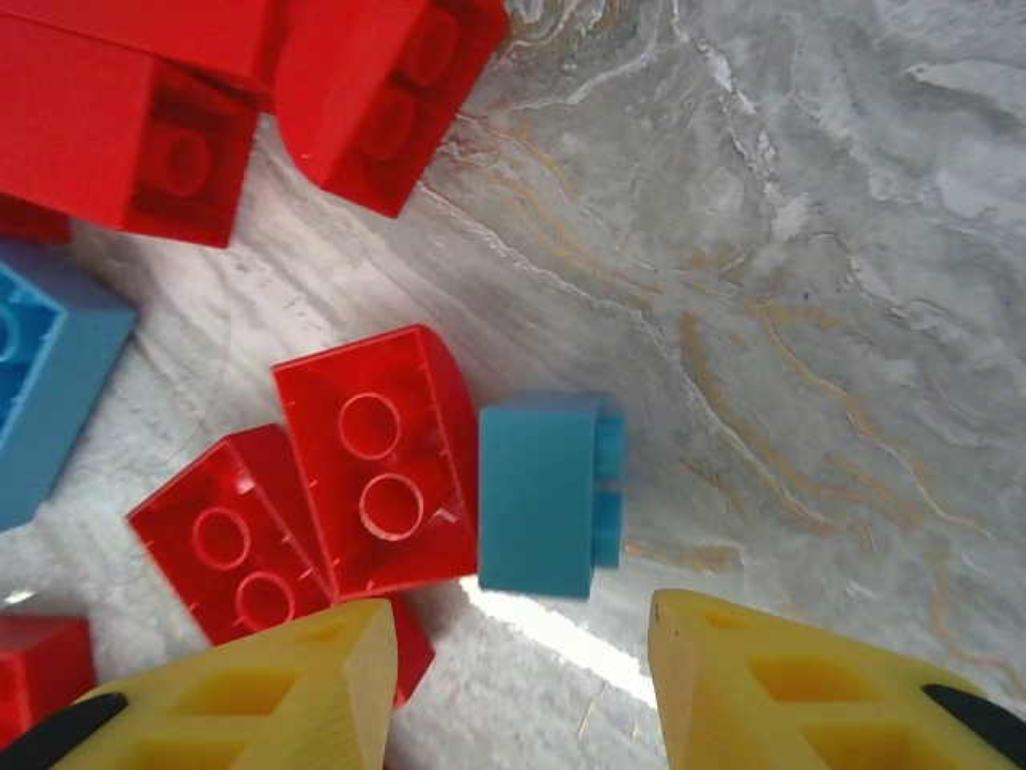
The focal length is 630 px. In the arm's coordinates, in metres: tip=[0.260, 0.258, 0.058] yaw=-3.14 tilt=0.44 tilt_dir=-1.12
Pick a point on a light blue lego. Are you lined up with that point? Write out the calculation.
Light blue lego: pixel (550, 445)
Going straight down, the gripper lands at: (536, 592)
Gap right in the picture ≈ 0.003 m
Gap up in the picture ≈ 0.025 m
Picture right, in the arm's axes = (cos(yaw), sin(yaw)) = (cos(-3.14), sin(-3.14)) = (-1.000, -0.002)
Picture up, in the arm's axes = (-sin(yaw), cos(yaw)) = (0.002, -1.000)
Move = gap right · picture right + gap up · picture up = 0.003 · (-1.000, -0.002) + 0.025 · (0.002, -1.000) = (-0.003, -0.025) m
Goal = tip + move = (0.260, 0.258) + (-0.003, -0.025) = (0.257, 0.233) m
Distance to move = √((-0.003)² + (-0.025)²) = 0.025 m
Lined up (within 0.02 m)? 0.025 ≥ 0.02, so no
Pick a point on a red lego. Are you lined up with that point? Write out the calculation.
Red lego: pixel (379, 409)
Going straight down, the gripper lands at: (536, 592)
Gap right in the picture ≈ -0.032 m
Gap up in the picture ≈ 0.029 m
Picture right, in the arm's axes = (cos(yaw), sin(yaw)) = (cos(-3.14), sin(-3.14)) = (-1.000, -0.002)
Picture up, in the arm's axes = (-sin(yaw), cos(yaw)) = (0.002, -1.000)
Move = gap right · picture right + gap up · picture up = -0.032 · (-1.000, -0.002) + 0.029 · (0.002, -1.000) = (0.032, -0.029) m
Goal = tip + move = (0.260, 0.258) + (0.032, -0.029) = (0.292, 0.229) m
Distance to move = √(0.032² + (-0.029)²) = 0.043 m
Lined up (within 0.02 m)? 0.043 ≥ 0.02, so no
